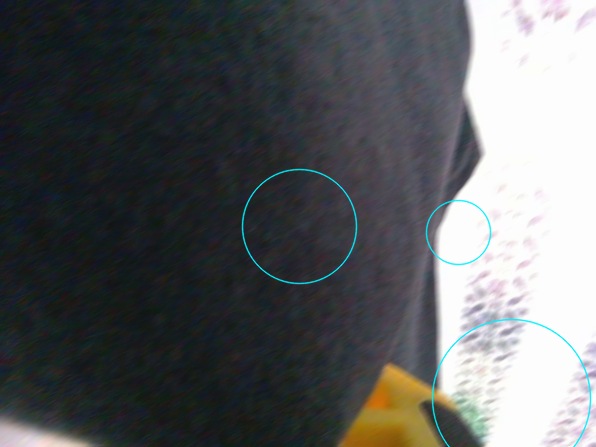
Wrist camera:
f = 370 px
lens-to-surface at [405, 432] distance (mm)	57
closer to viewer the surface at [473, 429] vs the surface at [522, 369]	surface at [522, 369]
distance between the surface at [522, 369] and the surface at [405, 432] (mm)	548
